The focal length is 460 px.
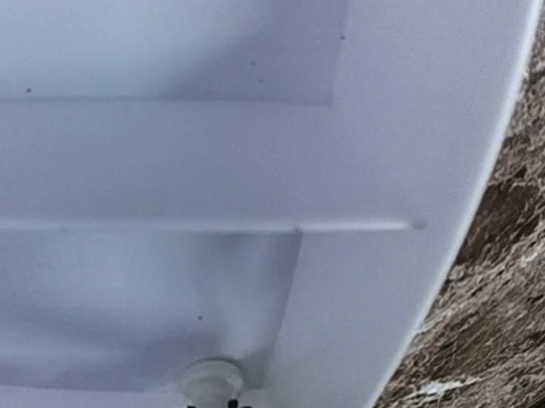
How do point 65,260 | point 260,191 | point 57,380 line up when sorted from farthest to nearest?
point 57,380 > point 65,260 > point 260,191

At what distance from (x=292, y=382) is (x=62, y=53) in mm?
80

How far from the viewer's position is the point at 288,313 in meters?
0.096

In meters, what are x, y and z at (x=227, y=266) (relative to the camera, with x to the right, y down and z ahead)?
(-0.009, 0.012, 0.087)

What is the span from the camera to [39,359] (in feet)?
0.302

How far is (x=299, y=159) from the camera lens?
6.2 cm

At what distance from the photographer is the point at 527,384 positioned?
169mm

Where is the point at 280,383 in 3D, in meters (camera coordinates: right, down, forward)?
(0.003, 0.042, 0.103)

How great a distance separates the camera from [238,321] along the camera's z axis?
0.315ft

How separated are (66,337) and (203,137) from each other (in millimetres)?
59

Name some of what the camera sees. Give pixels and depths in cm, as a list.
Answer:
- white divided tray (123, 156): 5.6 cm

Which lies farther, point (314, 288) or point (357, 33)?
point (314, 288)

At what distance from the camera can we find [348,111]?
0.069 m

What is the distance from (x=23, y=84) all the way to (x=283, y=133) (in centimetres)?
3.9

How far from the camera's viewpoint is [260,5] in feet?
0.198

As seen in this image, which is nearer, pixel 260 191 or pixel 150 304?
pixel 260 191

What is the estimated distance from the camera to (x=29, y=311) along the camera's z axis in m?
0.083

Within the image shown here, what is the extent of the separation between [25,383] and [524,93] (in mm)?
132
